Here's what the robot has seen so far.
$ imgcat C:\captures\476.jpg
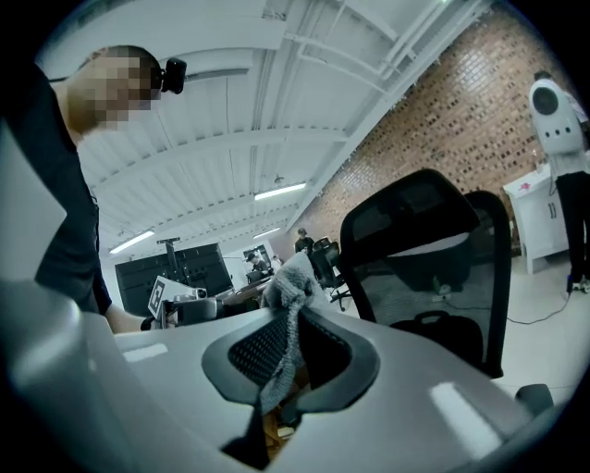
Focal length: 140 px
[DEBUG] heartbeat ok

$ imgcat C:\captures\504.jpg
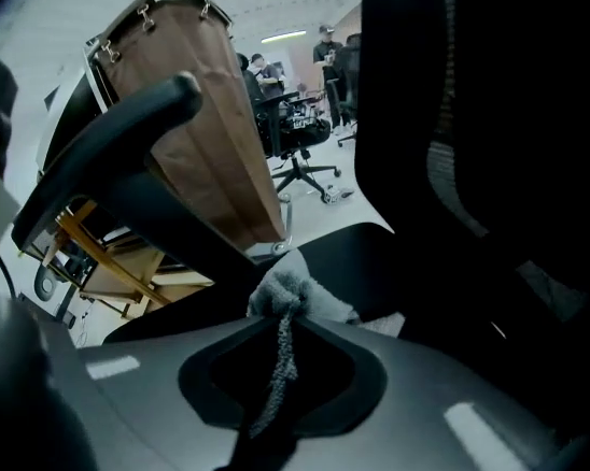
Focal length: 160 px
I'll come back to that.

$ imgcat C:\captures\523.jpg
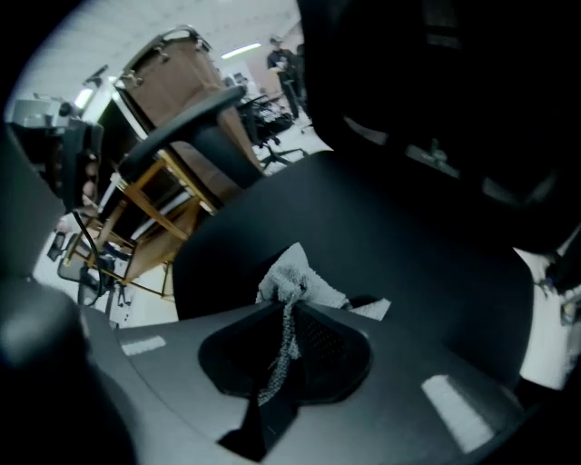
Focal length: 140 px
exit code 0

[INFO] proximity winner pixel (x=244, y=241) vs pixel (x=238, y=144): pixel (x=244, y=241)
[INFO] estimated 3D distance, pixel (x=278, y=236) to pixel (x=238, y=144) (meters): 0.51
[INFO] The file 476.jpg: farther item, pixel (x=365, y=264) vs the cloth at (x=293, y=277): pixel (x=365, y=264)
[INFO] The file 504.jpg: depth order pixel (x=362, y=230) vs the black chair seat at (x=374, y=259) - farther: pixel (x=362, y=230)
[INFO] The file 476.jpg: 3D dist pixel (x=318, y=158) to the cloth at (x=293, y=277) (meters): 3.41
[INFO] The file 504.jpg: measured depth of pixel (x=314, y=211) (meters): 1.11
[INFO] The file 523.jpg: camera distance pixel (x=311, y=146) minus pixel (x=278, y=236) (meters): 1.36
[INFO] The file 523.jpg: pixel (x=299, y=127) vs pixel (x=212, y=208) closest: pixel (x=212, y=208)
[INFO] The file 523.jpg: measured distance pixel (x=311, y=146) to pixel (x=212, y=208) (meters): 1.51
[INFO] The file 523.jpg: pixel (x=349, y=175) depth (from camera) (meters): 0.24
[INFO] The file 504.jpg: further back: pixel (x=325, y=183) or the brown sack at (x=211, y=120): pixel (x=325, y=183)
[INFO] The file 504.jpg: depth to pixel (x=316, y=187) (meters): 1.16
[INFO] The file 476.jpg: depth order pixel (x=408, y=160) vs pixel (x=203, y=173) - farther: pixel (x=203, y=173)
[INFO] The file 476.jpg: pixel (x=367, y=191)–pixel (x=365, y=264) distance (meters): 2.48
